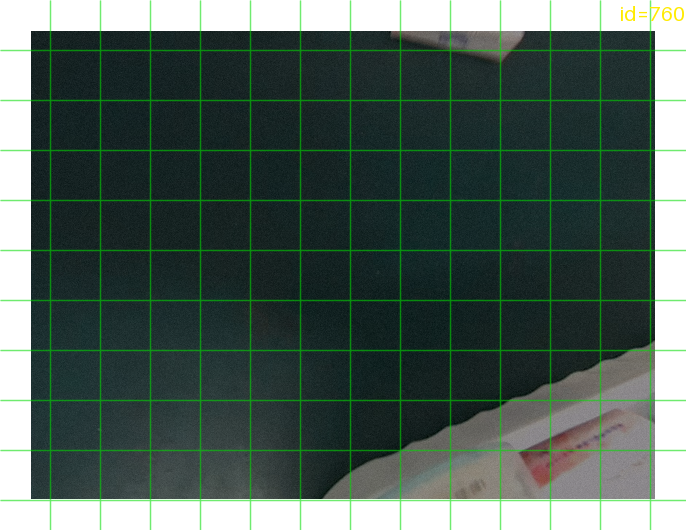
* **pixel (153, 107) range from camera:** 21cm.
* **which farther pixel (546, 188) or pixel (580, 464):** Pixel (546, 188).
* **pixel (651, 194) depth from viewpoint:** 22cm.
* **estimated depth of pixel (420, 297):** 21cm.
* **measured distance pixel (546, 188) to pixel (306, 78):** 12cm.
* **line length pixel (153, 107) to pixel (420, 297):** 13cm.
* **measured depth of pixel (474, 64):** 22cm.
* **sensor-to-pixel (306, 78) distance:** 21cm.
